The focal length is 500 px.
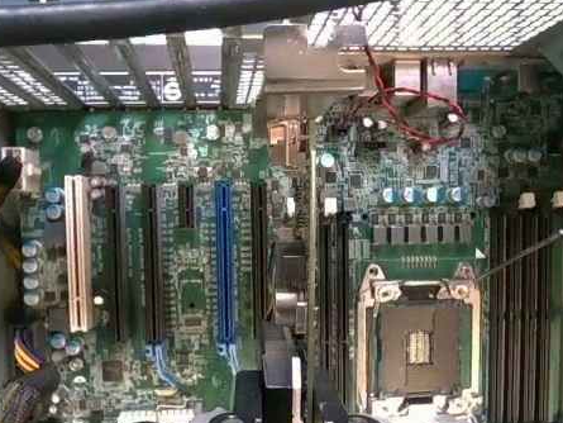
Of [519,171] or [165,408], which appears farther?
[519,171]

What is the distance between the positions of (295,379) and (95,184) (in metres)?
0.187

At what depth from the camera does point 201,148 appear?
29.1 centimetres

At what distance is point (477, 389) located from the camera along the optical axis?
30.5 cm

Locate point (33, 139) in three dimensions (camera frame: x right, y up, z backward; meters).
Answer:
(-0.141, 0.041, -0.277)

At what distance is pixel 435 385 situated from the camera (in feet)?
0.984

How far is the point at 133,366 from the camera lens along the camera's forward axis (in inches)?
11.03

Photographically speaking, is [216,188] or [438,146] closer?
[216,188]

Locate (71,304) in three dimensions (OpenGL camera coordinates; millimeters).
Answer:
(-116, -51, -265)

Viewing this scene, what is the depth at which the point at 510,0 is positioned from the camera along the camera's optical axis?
0.691 ft

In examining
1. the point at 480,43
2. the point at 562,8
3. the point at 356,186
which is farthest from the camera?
the point at 356,186

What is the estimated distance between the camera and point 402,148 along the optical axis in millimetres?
305

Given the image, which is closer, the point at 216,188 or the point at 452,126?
the point at 216,188

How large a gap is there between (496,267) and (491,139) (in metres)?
0.077

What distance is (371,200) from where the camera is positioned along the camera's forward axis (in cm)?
30.1

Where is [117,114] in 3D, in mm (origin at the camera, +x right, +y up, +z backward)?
(-95, 56, -286)

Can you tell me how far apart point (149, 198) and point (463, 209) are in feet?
0.609

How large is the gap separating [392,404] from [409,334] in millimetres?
43

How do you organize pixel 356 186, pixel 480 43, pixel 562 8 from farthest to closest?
pixel 356 186 > pixel 480 43 > pixel 562 8

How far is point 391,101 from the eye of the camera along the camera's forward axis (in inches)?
11.43

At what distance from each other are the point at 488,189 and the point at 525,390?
0.125 meters

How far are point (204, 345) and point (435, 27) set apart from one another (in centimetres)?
20.4

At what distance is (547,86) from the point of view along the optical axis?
314 mm
